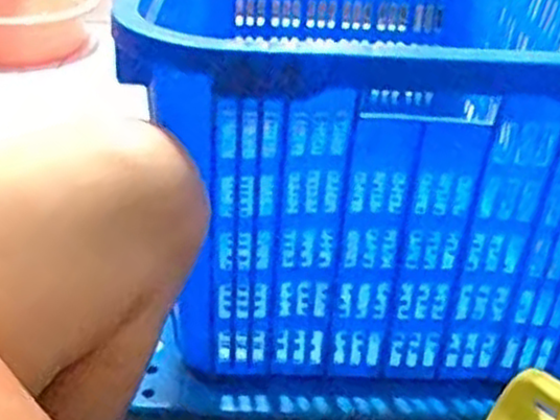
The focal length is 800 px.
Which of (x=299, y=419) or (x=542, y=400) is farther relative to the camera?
(x=299, y=419)

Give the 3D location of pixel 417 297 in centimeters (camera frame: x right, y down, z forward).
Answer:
(11.9, 7.6, 69.8)

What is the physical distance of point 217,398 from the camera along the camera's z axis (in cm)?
73.7

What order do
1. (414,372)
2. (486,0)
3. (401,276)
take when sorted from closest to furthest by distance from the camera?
(401,276), (414,372), (486,0)

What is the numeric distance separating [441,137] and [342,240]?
4.86 inches

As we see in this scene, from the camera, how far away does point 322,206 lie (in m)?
0.646

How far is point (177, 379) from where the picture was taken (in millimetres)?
739

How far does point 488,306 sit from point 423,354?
8.0cm

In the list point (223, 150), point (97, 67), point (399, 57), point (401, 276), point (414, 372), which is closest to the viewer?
point (399, 57)

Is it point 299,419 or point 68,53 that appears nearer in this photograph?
point 299,419

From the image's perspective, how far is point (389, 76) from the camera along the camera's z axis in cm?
55.6

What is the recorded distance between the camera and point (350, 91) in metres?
0.567

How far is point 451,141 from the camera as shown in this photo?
1.982 feet

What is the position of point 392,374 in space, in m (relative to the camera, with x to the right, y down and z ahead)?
(0.106, 0.155, 0.762)

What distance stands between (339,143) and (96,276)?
206 mm

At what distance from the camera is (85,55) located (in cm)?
182.1

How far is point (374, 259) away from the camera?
2.215 feet

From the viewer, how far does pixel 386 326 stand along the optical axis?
726 millimetres

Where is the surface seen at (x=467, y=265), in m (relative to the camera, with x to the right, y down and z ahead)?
(0.158, 0.047, 0.679)

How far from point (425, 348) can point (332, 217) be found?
174mm

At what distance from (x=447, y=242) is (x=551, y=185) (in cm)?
9.5

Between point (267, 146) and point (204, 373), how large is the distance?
251 millimetres
